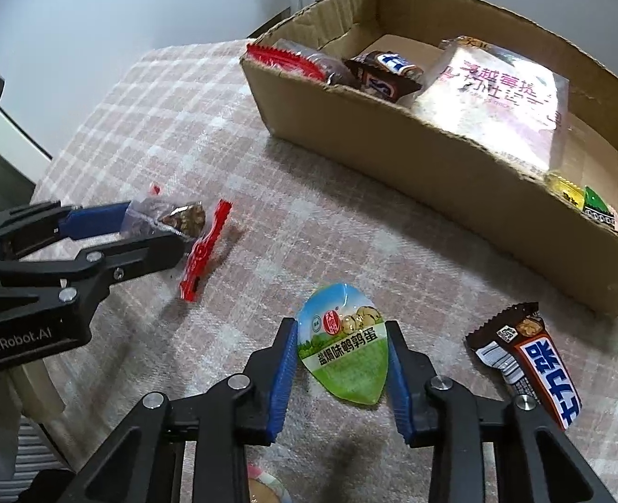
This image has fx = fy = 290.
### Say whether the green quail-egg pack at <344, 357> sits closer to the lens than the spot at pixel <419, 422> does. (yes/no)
no

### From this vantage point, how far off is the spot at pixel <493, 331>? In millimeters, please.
107 mm

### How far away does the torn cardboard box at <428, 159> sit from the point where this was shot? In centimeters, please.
10.5 cm

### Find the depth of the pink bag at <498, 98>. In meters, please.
0.116 m

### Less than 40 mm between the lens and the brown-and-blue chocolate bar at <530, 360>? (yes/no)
no

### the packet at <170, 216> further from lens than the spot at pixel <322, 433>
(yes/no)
yes

